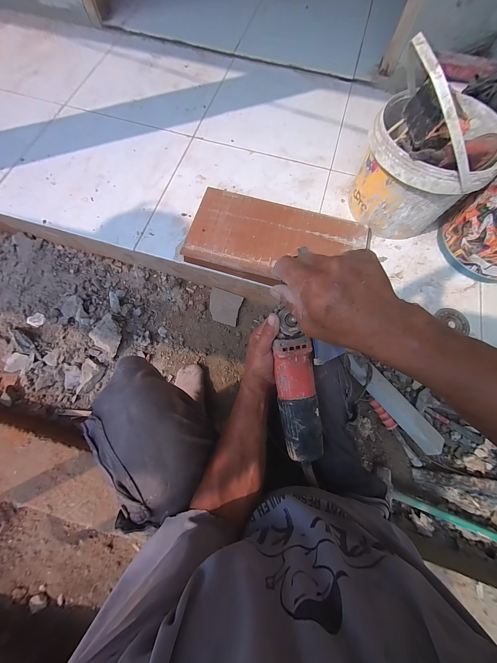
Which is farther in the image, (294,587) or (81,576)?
(81,576)

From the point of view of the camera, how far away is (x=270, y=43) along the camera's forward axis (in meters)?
1.04

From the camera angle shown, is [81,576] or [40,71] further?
[40,71]

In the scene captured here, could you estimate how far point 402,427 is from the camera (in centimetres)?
65.5

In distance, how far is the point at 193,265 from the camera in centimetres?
68.3

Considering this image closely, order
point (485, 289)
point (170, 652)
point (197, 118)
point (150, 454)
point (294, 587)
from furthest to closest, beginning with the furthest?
point (197, 118)
point (485, 289)
point (150, 454)
point (294, 587)
point (170, 652)

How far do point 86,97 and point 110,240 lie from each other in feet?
2.37

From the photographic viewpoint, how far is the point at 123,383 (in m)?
0.29

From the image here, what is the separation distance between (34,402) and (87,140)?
0.90m

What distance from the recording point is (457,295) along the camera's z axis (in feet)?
2.23

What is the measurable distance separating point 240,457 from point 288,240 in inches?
22.44

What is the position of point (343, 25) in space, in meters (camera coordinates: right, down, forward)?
(0.456, -1.468, 1.114)

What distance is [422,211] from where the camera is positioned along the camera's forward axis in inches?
24.34

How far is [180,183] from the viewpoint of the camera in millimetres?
775

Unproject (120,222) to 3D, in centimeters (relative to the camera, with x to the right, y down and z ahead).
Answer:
(-39.7, -33.7, 71.8)

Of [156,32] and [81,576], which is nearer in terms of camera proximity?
[81,576]

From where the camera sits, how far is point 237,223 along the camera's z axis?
0.68m

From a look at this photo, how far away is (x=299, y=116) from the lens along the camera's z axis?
2.943 feet

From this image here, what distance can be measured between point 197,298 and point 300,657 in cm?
74.1

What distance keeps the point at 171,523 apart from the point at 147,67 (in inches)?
60.76

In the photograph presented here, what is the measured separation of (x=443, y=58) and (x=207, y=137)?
83.8 centimetres

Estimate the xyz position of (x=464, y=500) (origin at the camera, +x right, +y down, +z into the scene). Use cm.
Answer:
(57.3, 44.8, 61.7)

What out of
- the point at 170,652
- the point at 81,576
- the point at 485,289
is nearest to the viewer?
the point at 170,652
